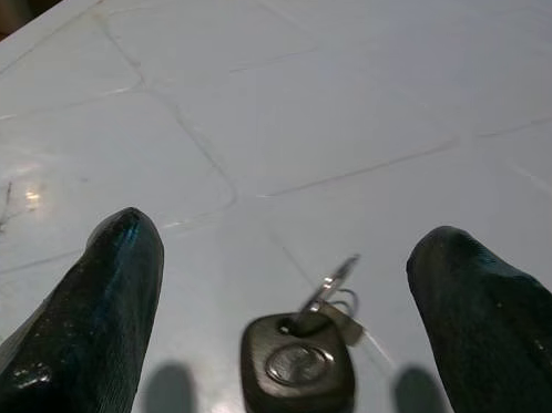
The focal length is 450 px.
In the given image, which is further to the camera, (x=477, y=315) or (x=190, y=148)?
(x=190, y=148)

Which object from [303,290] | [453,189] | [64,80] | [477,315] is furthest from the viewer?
[64,80]

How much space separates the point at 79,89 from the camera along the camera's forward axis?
0.240 metres

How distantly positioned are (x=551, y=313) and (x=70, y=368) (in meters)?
0.070

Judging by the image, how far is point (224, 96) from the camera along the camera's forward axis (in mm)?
239

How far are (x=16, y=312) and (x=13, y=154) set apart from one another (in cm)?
9.0

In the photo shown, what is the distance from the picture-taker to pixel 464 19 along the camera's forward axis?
31.3cm

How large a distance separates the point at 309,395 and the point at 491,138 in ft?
0.525

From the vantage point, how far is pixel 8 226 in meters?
0.171

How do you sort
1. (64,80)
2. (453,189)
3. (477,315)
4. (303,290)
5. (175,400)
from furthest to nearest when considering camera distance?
(64,80), (453,189), (303,290), (175,400), (477,315)

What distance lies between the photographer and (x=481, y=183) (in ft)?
0.650

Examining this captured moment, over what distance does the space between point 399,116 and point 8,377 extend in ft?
0.696

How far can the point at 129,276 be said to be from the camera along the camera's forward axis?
3.01 inches

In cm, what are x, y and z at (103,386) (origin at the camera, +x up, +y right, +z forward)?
(-2.7, -2.6, 6.4)

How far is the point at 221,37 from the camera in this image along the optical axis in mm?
286

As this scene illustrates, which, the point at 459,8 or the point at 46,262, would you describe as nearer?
the point at 46,262

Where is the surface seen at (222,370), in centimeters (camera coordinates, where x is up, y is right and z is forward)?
(-5.0, -1.7, 13.4)

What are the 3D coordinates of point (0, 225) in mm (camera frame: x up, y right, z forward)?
(-7, -110, 171)

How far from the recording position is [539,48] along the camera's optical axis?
287 mm

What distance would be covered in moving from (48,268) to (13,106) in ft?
0.381

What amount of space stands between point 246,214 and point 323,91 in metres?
0.099

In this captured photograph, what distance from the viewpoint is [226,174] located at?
196 millimetres

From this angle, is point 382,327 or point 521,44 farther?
point 521,44
